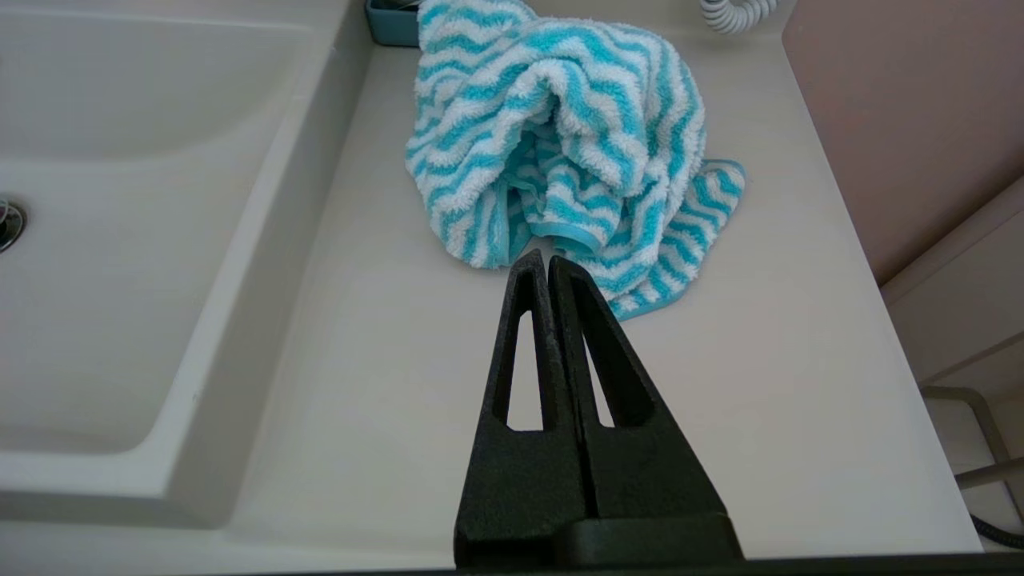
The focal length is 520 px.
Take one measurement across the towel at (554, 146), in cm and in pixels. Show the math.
True size ≈ 22.9 cm
Opposite edges: (415, 96), (732, 211)
Apparent size = √((732 - 415)² + (211 - 96)²) = 337 px
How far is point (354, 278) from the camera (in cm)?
33.3
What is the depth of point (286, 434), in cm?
28.4
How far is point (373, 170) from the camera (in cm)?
37.8
